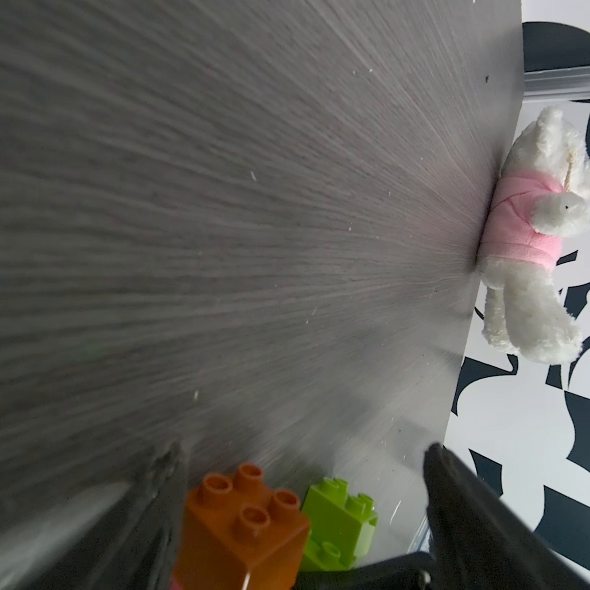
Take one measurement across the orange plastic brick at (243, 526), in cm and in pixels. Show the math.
Actual size: about 3.6 cm
Opposite edges: (182, 526), (309, 526)
Size in the image = 309 - 182 = 127 px
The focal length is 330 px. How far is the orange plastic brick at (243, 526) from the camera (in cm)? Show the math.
Distance = focal length * actual size / size in the image = 330 * 3.6 / 127 = 9.4 cm
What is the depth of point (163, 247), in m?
0.078
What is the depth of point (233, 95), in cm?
8.5
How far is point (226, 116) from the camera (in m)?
0.085
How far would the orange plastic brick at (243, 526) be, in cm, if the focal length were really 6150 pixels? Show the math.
Distance = focal length * actual size / size in the image = 6150 * 3.6 / 127 = 174.3 cm
